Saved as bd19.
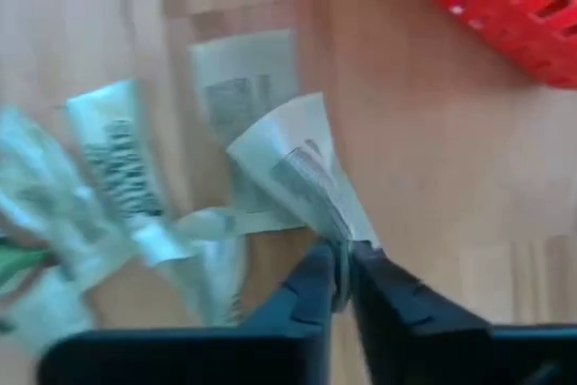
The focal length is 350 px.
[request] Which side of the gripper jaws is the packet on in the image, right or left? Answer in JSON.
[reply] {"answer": "left"}
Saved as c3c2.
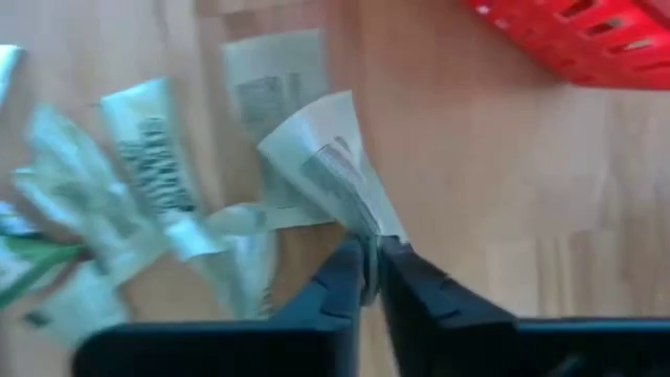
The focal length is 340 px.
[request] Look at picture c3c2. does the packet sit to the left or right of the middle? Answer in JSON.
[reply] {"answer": "left"}
